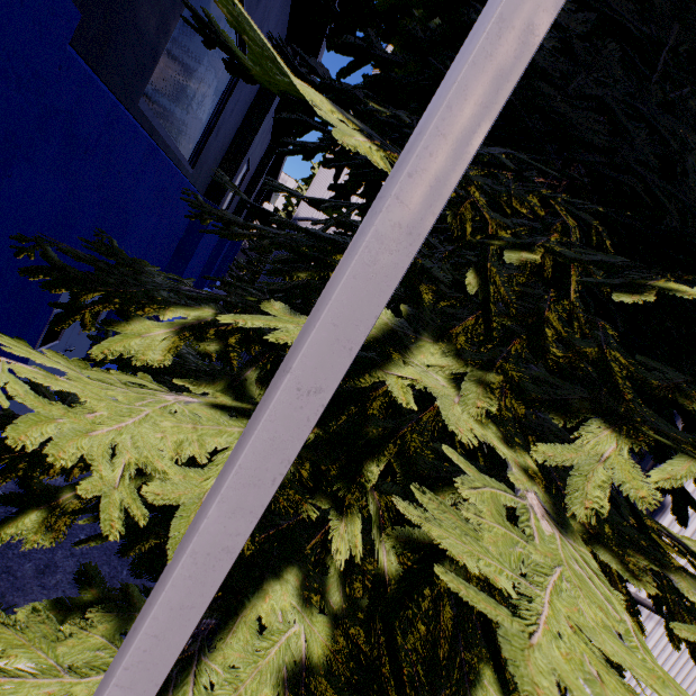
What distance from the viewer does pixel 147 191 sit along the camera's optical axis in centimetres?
611

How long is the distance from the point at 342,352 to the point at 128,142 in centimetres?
513

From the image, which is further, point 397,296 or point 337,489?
point 397,296

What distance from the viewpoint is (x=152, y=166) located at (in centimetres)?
574

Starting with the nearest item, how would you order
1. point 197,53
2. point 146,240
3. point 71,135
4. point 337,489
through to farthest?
point 337,489 → point 71,135 → point 197,53 → point 146,240

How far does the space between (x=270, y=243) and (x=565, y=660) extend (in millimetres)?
3021

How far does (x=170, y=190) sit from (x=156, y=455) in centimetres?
716

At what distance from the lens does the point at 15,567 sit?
13.2 feet

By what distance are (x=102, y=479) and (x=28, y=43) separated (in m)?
2.28

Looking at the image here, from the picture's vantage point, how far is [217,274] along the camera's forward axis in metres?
29.6

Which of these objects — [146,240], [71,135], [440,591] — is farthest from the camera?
[146,240]

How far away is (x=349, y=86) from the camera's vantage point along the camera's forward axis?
3.40 meters

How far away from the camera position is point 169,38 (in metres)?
4.21

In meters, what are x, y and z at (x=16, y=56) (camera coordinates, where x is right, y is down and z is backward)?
(-1.72, -1.51, -1.84)

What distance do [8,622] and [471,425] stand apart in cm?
255

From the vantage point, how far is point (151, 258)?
855cm

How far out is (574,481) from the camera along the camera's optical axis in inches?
67.0

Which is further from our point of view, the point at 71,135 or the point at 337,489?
the point at 71,135

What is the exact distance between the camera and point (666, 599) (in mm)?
2927

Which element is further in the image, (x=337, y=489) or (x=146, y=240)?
(x=146, y=240)

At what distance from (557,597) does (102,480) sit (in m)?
1.70

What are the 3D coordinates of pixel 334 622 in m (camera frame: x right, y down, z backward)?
(-0.09, 1.88, -2.48)

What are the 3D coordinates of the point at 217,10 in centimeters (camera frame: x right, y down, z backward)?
(-198, -511, -538)
